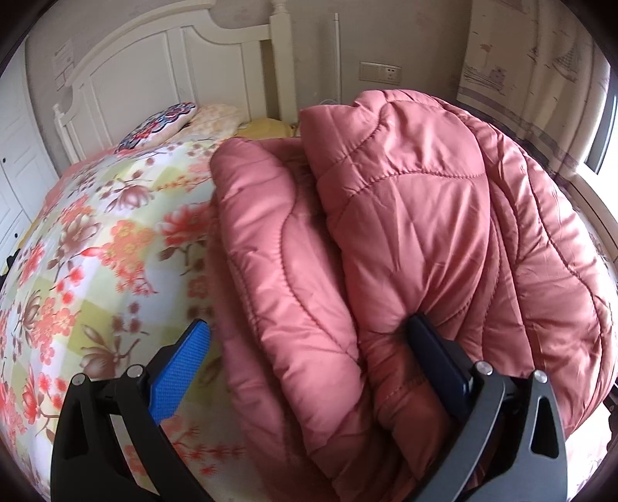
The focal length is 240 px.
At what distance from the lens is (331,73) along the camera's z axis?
0.729 meters

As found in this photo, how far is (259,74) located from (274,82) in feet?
0.240

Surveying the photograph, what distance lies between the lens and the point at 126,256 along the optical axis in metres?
0.201

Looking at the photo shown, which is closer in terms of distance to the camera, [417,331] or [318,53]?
[417,331]

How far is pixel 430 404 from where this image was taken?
2.71 inches

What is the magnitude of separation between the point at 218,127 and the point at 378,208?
81.3 centimetres

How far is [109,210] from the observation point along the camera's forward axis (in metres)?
0.217

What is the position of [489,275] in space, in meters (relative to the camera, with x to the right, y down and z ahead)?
(0.091, 0.011, 0.094)

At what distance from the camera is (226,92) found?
2.521 feet

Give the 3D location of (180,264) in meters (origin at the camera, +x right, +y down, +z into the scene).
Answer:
(-0.121, 0.009, 0.205)

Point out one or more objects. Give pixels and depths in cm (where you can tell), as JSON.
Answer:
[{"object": "pink quilted padded coat", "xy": [386, 239], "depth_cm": 9.6}, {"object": "floral bedspread", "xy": [96, 251]}, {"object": "white headboard", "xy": [174, 77], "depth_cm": 68.3}]

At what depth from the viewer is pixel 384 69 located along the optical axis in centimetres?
70.1

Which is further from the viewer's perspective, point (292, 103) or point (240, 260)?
point (292, 103)

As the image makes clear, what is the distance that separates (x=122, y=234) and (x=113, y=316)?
96mm

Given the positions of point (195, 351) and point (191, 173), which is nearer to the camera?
point (195, 351)

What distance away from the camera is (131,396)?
0.049 m

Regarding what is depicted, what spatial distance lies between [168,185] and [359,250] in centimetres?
28.5

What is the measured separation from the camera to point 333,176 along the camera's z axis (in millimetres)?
104
